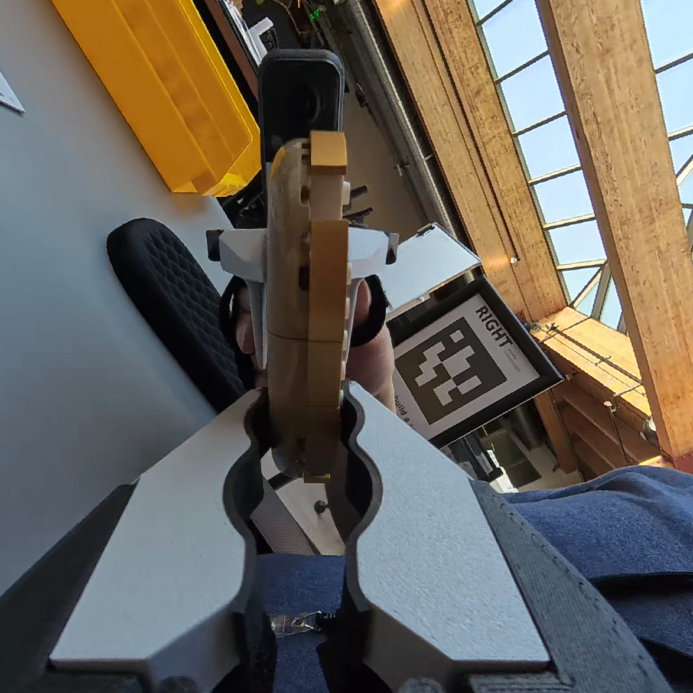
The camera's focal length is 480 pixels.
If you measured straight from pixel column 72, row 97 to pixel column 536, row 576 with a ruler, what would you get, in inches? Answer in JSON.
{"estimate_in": 18.6}
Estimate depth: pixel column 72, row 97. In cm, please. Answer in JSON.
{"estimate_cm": 40.3}
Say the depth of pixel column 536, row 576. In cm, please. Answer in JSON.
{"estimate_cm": 7.2}
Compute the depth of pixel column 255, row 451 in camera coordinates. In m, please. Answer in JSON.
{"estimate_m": 0.100}
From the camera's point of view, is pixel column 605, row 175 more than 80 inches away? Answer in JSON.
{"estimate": true}
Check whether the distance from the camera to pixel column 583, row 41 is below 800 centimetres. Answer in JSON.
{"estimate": true}
